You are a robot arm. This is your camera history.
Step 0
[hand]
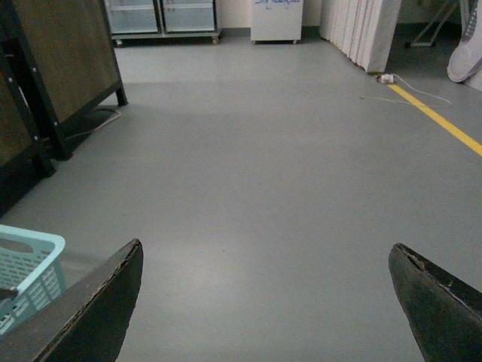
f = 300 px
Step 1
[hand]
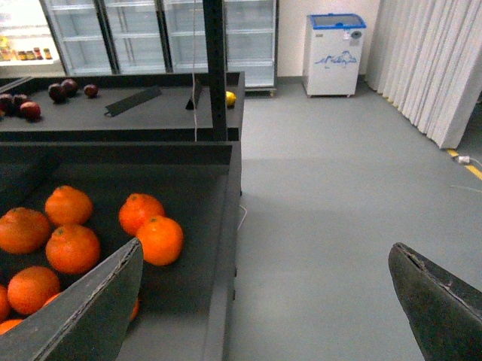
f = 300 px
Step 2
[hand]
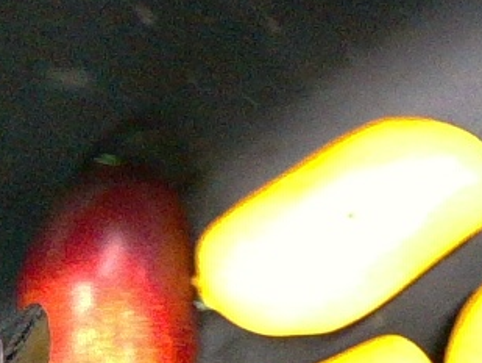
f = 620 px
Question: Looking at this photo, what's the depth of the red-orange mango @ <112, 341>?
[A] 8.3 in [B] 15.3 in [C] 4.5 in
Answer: A

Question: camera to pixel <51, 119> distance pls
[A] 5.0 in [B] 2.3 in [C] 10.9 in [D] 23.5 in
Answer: C

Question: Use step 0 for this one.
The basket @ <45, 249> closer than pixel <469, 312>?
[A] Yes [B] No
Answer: B

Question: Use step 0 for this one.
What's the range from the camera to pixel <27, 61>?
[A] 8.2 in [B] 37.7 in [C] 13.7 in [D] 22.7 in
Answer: B

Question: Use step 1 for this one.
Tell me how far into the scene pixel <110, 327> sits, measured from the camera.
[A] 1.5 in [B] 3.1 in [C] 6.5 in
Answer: B

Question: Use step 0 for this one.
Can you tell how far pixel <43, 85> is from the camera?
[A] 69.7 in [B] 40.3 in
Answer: B

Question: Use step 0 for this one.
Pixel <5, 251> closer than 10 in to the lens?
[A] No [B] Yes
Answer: A

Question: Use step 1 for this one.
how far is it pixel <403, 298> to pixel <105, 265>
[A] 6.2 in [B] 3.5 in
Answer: B

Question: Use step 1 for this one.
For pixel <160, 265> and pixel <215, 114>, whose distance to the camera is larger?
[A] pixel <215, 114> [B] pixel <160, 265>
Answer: A

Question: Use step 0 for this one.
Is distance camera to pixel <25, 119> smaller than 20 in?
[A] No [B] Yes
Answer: A

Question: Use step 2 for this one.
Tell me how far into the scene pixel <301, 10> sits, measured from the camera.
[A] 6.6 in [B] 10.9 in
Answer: B

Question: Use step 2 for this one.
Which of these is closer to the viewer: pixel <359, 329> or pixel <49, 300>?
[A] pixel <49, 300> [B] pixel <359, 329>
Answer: A

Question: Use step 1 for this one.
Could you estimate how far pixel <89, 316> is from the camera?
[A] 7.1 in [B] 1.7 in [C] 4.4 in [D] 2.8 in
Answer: D

